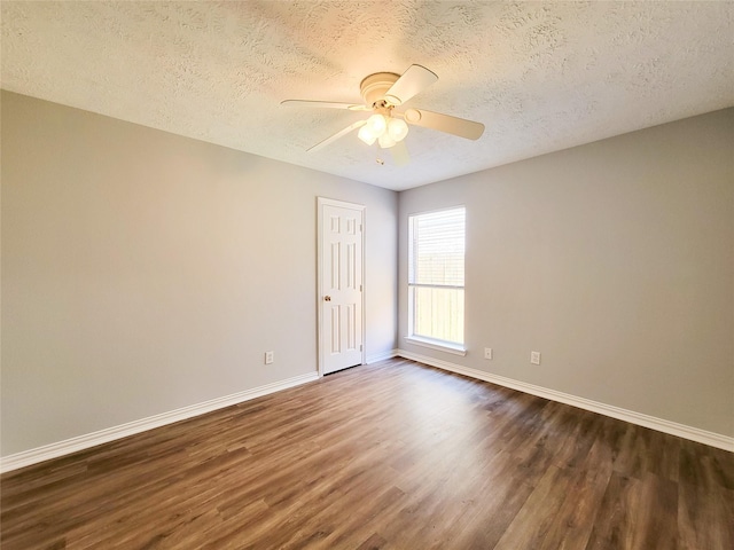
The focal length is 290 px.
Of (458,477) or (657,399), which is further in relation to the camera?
(657,399)

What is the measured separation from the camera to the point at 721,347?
2.15 metres

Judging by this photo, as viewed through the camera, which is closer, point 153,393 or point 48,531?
point 48,531

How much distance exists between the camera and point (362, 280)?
397cm

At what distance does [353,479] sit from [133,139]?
2.98 m

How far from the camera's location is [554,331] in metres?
2.95

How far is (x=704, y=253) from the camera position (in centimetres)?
221

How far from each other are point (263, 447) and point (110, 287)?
1.69 m

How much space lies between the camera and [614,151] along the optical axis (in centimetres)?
258

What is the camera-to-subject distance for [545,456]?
205 centimetres

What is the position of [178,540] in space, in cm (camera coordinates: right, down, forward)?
(-91, 129, 143)

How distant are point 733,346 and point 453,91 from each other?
268 centimetres

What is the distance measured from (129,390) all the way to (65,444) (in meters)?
0.45

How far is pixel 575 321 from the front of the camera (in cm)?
282

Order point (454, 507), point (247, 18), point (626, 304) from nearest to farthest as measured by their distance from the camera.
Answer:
point (247, 18) → point (454, 507) → point (626, 304)

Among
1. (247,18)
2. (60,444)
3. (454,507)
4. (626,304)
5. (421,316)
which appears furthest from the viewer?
(421,316)

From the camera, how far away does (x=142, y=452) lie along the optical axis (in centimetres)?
212

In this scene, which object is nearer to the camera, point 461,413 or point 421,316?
point 461,413

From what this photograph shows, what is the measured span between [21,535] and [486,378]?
12.1 feet

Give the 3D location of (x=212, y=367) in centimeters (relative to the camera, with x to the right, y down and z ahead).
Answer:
(-144, 86, 276)

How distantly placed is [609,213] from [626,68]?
4.30 ft

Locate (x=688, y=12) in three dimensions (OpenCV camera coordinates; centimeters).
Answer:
(143, -117, 131)

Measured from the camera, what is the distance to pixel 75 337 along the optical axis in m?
2.13
